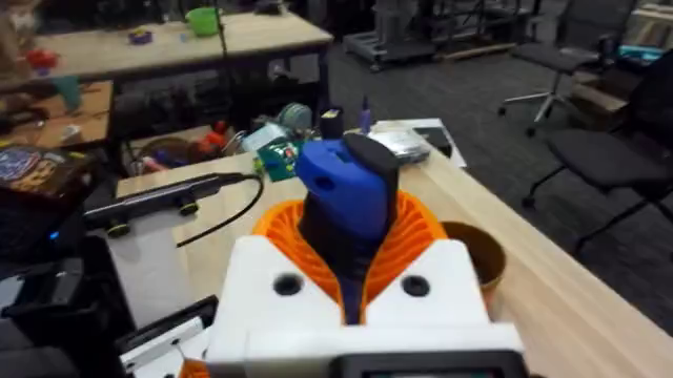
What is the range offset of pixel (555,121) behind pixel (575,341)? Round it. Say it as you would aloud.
two hundred thirty-four centimetres
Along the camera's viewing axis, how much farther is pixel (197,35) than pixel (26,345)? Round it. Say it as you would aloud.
two hundred nine centimetres
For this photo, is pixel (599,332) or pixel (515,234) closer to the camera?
pixel (599,332)
